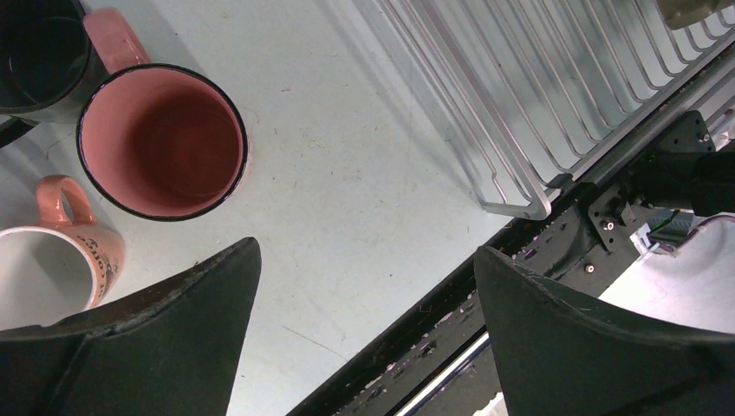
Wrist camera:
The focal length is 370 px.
Could you work out the 3D offset from the gripper's fingertips to the orange mug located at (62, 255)? Three numbers please, in metres, along the camera axes: x right, y down, z forward.
Answer:
-0.238, 0.018, 0.138
What would the camera-frame (x right, y down, z forward) coordinates of the pink cup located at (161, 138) be, in metres, if you shifted the origin to the gripper's fingertips?
Answer:
-0.170, -0.076, 0.155
